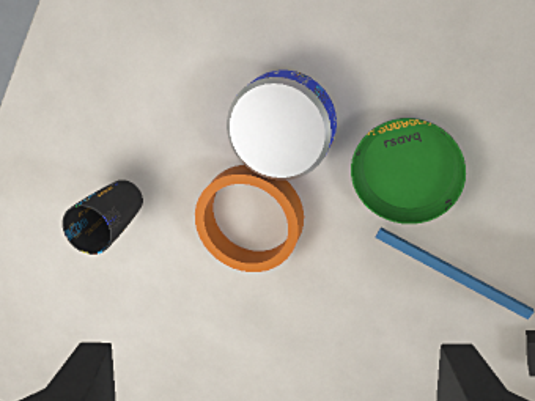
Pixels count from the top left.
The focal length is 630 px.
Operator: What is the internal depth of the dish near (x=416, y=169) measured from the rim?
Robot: 13 millimeters
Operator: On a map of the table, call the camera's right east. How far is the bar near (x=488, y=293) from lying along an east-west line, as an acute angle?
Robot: 24 deg
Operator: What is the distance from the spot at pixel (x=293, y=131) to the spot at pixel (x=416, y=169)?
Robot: 106 millimeters
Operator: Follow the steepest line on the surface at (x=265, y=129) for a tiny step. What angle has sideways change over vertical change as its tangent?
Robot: 90 deg
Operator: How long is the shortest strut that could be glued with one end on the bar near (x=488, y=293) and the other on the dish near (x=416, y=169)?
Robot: 17 millimeters
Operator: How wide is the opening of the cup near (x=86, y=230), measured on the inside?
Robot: 44 millimeters
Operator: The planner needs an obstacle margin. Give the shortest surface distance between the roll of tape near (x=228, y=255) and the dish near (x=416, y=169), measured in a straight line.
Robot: 53 millimeters
